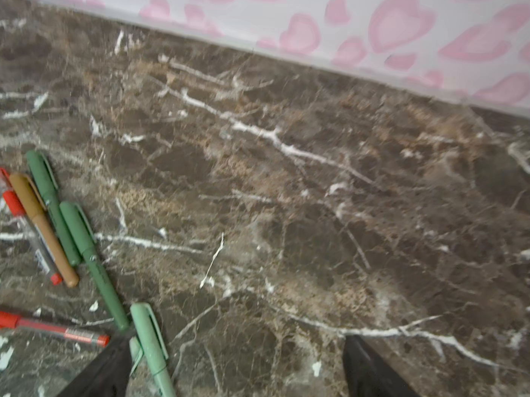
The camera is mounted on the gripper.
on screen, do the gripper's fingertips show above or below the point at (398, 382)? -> Above
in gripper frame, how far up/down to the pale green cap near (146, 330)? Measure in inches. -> Down: 5.1 inches
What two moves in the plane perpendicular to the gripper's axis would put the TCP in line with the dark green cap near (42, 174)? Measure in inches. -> Left: 8.6 inches / down: 1.2 inches
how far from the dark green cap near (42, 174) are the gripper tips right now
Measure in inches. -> ~11.5 inches
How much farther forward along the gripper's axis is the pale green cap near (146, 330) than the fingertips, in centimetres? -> ~8.9 centimetres
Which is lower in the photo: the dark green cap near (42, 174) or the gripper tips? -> The gripper tips
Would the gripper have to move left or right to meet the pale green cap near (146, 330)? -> Left
